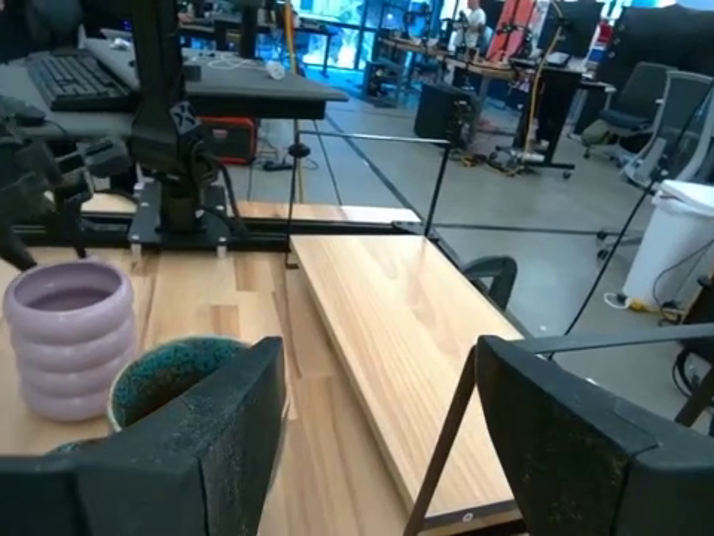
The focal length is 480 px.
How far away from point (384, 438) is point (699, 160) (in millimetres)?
3227

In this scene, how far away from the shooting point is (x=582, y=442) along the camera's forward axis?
2.70 inches

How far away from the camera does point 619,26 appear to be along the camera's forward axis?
4893 mm

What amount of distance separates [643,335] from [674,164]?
3156 millimetres

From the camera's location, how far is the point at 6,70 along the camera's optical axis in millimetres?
1068

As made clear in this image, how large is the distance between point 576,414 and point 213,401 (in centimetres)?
5.3

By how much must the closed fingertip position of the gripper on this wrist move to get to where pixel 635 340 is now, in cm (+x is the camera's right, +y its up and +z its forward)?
(14.9, -2.1, 16.4)

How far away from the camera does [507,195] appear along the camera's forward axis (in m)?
3.87

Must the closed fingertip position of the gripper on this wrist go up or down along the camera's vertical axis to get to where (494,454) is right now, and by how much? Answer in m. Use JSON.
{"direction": "down", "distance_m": 0.118}

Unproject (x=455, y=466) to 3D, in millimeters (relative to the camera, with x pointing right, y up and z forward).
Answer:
(70, -140, 342)

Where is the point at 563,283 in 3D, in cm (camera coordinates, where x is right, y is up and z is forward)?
(112.9, -8.6, 268.7)

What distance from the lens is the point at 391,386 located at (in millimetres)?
406

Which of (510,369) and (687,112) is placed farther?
(687,112)

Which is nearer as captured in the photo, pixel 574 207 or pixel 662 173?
pixel 662 173

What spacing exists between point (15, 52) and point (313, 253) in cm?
384.2

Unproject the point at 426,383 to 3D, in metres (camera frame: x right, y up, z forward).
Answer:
(0.059, -0.099, 0.415)

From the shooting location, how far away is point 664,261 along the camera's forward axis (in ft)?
8.02

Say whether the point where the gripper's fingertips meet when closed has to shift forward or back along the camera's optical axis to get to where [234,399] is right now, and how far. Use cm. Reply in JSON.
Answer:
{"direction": "back", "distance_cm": 3.7}

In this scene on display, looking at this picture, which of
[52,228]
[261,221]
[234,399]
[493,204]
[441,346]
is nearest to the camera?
[234,399]

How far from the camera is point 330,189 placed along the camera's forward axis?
3302 mm

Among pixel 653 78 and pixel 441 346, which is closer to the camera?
pixel 441 346

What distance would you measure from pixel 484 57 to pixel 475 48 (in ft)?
0.42

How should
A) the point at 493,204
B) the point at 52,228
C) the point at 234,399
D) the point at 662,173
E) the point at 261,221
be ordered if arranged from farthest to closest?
the point at 493,204, the point at 662,173, the point at 261,221, the point at 52,228, the point at 234,399

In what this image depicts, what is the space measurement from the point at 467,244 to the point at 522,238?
0.46 metres

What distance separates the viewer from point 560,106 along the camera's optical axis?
14.267 feet

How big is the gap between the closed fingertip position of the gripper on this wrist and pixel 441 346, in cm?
37.1

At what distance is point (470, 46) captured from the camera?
445.2cm
